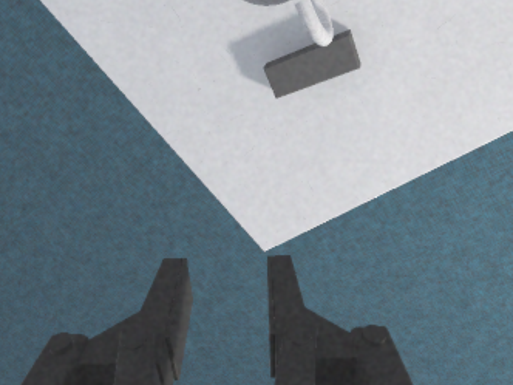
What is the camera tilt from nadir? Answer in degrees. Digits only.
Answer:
34
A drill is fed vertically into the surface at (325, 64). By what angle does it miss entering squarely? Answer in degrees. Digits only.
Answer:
0
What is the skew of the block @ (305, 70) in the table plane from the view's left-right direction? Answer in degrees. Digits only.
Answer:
25
